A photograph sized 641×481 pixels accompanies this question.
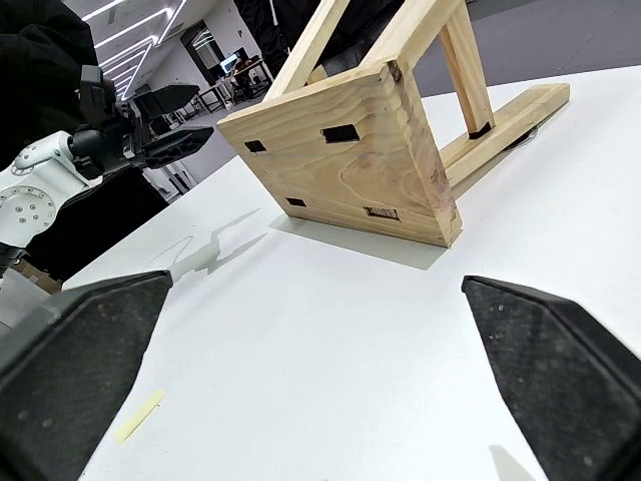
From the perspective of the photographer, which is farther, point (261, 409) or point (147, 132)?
point (147, 132)

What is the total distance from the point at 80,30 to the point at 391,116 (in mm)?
882

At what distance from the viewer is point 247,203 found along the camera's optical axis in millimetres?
521

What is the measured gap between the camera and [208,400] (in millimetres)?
237

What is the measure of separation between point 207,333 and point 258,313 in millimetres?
59

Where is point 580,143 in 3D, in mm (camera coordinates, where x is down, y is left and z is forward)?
(-98, -223, 259)

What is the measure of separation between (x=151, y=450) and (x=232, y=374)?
3.00 inches

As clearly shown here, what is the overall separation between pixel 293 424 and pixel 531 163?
287mm

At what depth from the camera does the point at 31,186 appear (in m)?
0.319

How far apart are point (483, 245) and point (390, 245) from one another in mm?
74

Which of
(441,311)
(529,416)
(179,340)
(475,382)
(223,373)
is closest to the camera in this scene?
(529,416)

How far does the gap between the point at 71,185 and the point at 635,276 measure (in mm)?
493

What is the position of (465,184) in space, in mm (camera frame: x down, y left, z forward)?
(-70, -138, 288)

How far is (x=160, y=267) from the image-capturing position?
1.594 ft

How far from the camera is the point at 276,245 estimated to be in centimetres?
36.9

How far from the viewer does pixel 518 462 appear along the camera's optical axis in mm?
132

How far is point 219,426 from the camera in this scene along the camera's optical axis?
0.215m

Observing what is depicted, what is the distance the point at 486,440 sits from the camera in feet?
0.470

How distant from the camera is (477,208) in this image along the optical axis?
0.257 meters

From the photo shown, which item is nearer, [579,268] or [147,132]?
[579,268]

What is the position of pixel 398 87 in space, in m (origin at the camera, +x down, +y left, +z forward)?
(-0.101, -0.047, 0.180)

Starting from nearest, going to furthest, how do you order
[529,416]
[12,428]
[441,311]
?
[12,428] < [529,416] < [441,311]
